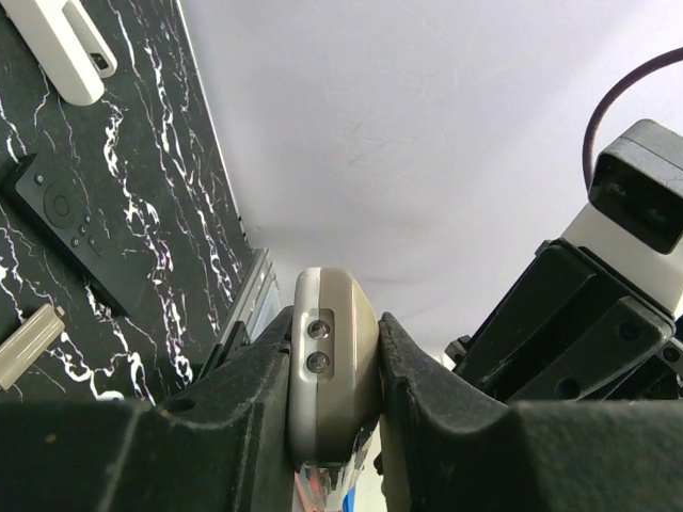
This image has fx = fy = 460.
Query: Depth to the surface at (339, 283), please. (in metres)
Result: 0.113 m
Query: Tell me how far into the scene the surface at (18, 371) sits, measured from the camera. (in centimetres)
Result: 28.9 cm
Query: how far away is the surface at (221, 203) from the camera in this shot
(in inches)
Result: 25.8 in
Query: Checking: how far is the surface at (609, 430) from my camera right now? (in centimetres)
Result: 3.2 cm
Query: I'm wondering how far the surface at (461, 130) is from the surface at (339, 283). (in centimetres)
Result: 62.2 cm
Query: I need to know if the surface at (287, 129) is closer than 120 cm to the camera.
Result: Yes
